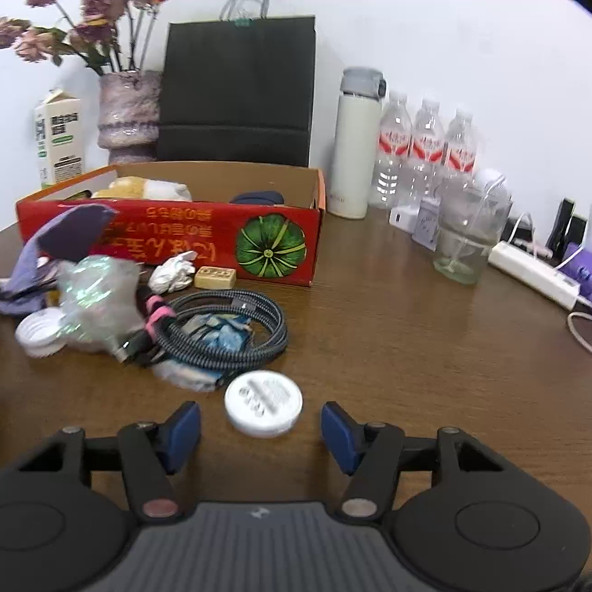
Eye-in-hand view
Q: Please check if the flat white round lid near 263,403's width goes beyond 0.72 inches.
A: Yes.
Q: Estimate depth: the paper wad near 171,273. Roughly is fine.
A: I'd estimate 26 centimeters.
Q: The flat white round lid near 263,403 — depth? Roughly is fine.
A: I'd estimate 17 centimeters.
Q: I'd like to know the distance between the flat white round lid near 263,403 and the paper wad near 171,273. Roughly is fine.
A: Around 14 centimeters, point to point.
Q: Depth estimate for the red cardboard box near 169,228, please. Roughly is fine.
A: The red cardboard box near 169,228 sits about 28 centimeters away.
